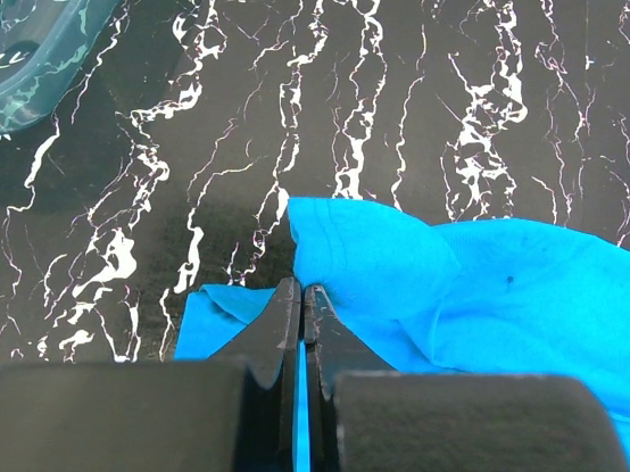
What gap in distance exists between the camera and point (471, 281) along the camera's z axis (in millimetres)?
320

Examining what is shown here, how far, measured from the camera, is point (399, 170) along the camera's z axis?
36.9 centimetres

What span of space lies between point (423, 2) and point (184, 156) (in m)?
0.274

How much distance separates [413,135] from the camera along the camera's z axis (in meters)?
0.380

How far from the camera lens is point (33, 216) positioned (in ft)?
1.099

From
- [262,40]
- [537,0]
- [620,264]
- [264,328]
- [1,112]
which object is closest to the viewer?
[264,328]

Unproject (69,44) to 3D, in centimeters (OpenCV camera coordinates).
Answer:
(-17.9, -14.0, 32.0)

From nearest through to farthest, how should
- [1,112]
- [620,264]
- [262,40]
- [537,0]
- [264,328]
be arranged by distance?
[264,328]
[1,112]
[620,264]
[262,40]
[537,0]

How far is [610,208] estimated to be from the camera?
371 millimetres

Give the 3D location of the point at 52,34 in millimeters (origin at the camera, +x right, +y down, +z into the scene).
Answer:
(-178, -136, 296)

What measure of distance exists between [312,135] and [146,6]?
20.2cm

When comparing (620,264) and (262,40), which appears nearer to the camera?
(620,264)

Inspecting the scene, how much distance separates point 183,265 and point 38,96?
0.158 meters

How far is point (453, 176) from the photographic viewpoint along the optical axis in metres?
0.370

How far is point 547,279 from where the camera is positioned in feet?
1.086

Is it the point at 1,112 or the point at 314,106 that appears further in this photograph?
the point at 314,106

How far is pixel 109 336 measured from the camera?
1.021 feet

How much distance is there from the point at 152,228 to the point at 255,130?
0.380 ft

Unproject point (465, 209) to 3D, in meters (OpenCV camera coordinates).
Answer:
(0.122, -0.021, 0.361)

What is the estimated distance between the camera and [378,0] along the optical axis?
0.425 m

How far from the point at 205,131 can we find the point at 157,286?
13.4 centimetres

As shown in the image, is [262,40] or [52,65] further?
[262,40]

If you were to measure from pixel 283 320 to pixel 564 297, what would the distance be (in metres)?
0.296
